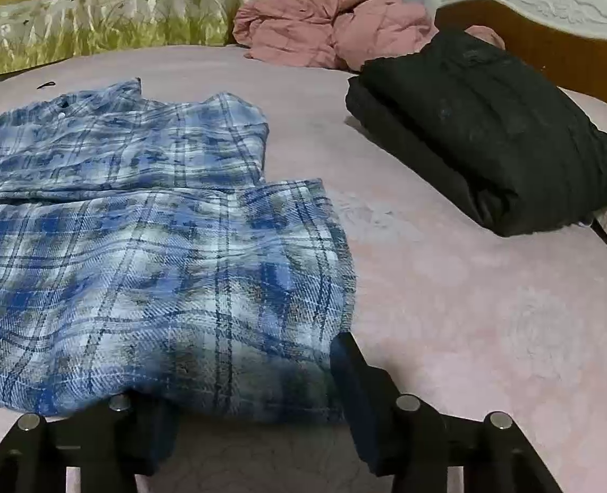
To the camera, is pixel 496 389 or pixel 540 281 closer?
pixel 496 389

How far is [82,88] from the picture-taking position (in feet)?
1.737

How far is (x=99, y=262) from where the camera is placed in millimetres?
121

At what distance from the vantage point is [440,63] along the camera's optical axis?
31.2 cm

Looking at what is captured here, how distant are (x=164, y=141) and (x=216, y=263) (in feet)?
0.626

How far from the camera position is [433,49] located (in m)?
0.329

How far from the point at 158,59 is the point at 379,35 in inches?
24.86

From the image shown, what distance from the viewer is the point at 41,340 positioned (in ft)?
0.319

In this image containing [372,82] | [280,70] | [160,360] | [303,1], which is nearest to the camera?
[160,360]

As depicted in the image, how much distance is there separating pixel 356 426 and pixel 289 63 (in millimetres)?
935

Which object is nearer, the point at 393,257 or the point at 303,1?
the point at 393,257

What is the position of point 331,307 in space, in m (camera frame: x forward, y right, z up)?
(0.129, 0.012, -0.024)

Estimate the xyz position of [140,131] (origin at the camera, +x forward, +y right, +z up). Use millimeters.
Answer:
(290, -163, 120)

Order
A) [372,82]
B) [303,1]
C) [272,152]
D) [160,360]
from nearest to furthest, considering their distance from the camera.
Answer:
1. [160,360]
2. [272,152]
3. [372,82]
4. [303,1]

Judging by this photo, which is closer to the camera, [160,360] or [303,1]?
[160,360]

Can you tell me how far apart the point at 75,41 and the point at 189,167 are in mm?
1306

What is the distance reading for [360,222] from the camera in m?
0.216

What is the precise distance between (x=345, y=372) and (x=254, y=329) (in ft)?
0.111

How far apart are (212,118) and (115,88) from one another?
19.5 cm

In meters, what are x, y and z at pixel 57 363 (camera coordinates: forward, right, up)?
(0.082, -0.081, -0.040)

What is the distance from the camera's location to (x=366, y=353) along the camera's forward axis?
0.436ft

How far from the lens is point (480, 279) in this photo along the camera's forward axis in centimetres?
18.6

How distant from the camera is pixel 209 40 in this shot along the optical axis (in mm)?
1034
